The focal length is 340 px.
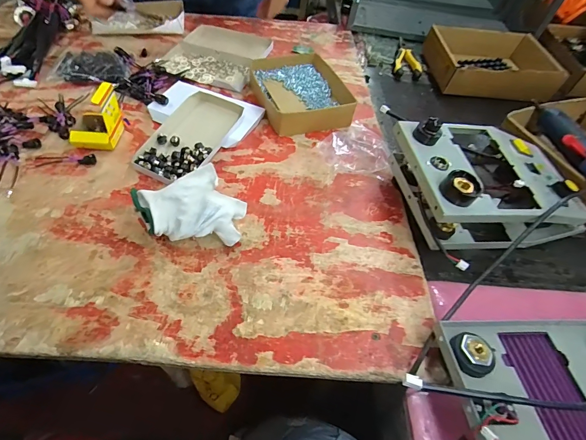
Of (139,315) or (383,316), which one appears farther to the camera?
(383,316)

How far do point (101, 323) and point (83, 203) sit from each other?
17.5cm

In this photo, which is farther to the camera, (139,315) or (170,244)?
(170,244)

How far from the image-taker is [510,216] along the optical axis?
1.312 ft

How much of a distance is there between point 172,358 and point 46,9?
2.444 ft

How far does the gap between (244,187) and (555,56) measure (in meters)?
0.70

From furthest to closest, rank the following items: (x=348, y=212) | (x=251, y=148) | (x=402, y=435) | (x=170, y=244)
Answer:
(x=251, y=148) → (x=348, y=212) → (x=170, y=244) → (x=402, y=435)

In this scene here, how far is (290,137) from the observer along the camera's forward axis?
0.54 metres

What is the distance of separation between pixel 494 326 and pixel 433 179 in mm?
162

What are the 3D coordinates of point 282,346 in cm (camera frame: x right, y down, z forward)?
(-1.1, 12.6, 34.0)

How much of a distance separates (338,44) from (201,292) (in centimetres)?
64.7

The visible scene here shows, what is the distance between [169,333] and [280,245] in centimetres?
15.9

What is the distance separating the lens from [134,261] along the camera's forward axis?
14.85 inches

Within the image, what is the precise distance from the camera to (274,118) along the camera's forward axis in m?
0.53

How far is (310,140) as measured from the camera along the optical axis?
546 millimetres

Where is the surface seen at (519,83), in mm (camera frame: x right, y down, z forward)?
(396, -241, 644)

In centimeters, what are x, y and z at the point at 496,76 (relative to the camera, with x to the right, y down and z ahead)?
(35.7, -25.3, 64.1)

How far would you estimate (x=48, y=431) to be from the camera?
731 mm

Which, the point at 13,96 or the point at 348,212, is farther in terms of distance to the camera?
the point at 13,96

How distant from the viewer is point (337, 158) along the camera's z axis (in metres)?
0.51

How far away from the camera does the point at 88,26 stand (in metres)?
0.70

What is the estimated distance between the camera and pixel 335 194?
0.48m

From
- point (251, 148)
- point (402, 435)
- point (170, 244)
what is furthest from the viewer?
point (251, 148)
